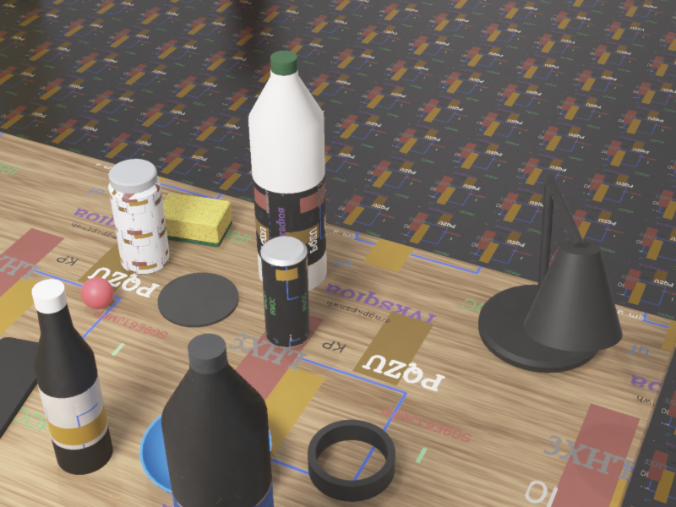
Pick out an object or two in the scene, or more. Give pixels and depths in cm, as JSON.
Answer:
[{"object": "bottle", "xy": [69, 385], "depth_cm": 107.4}]

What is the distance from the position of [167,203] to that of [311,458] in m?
0.483

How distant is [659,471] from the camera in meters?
2.217

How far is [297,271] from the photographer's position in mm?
1232

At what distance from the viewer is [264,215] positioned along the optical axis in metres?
1.322

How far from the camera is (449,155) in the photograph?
3141mm

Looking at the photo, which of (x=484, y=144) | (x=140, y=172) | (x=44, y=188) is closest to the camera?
(x=140, y=172)

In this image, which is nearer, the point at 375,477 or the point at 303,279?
the point at 375,477

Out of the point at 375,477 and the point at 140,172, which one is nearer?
the point at 375,477

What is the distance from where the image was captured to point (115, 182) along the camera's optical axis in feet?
4.364

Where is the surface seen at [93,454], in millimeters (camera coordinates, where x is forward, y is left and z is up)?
(1142, 256, -210)

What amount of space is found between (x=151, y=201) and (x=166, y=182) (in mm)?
235

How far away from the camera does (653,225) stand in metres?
2.871

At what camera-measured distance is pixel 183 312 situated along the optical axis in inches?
53.19

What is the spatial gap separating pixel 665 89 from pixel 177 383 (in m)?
2.572

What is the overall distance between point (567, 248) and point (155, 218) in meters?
0.539

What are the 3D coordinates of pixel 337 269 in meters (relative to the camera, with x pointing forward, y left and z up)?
(1.422, 0.001, -0.020)

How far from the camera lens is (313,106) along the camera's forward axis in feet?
4.115
